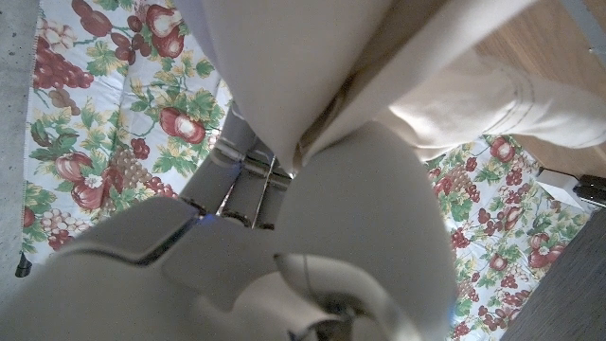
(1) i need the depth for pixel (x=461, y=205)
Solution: about 26.4 inches
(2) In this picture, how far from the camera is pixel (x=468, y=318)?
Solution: about 32.6 inches
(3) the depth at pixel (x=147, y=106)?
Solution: about 17.6 inches
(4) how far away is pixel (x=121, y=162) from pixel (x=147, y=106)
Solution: about 5.2 inches
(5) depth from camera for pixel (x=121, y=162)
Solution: about 18.5 inches
